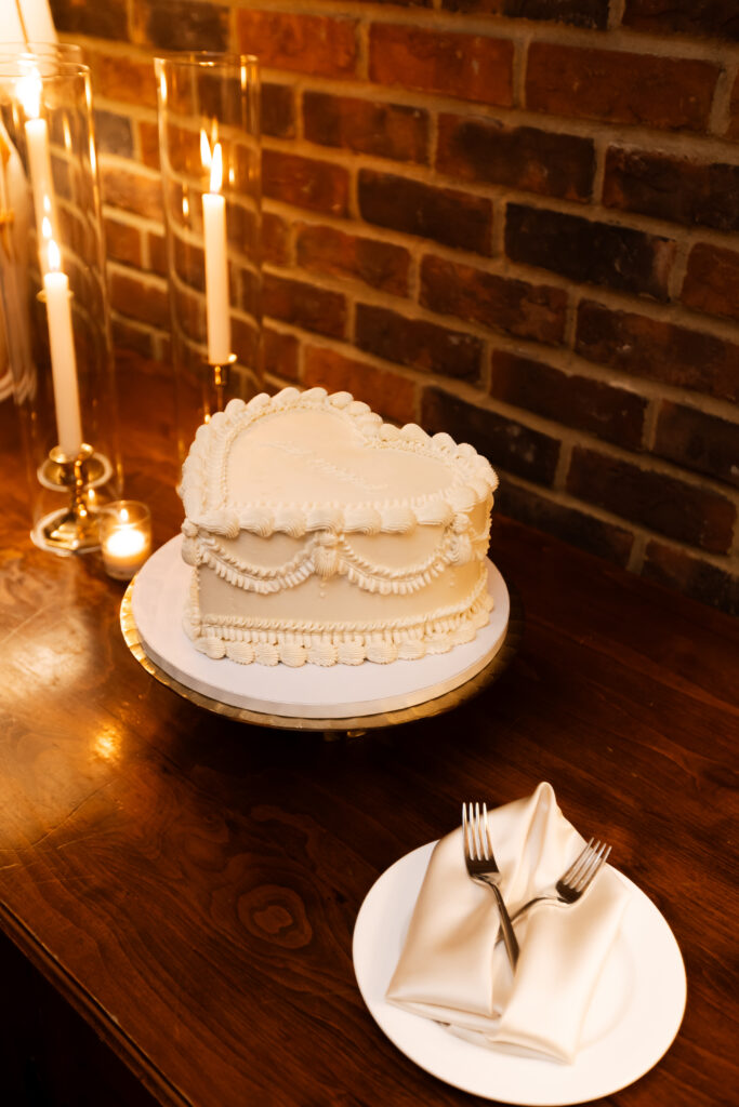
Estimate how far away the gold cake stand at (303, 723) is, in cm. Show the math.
Edge pixels: (118, 623), (508, 663)
True span ≈ 32.7 cm
Apparent span = √((508 - 118)² + (663 - 623)²) = 392 px
Focal length ≈ 1000 px
Distance = focal length · true span / apparent span = 1000 · 32.7 / 392 = 83.4 cm
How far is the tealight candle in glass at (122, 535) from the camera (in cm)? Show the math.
Edge pixels: (123, 499), (128, 581)
True span ≈ 9.1 cm
Apparent span = √((128 - 123)² + (581 - 499)²) = 82 px
Distance = focal length · true span / apparent span = 1000 · 9.1 / 82 = 111.0 cm
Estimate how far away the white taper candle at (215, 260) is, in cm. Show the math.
Edge pixels: (207, 134), (221, 367)
True span ≈ 27.8 cm
Apparent span = √((221 - 207)² + (367 - 134)²) = 233 px
Distance = focal length · true span / apparent span = 1000 · 27.8 / 233 = 119.3 cm
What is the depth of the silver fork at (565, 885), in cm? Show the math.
Edge pixels: (512, 924), (599, 840)
True span ≈ 8.6 cm
Apparent span = √((599 - 512)² + (924 - 840)²) = 121 px
Distance = focal length · true span / apparent span = 1000 · 8.6 / 121 = 71.1 cm
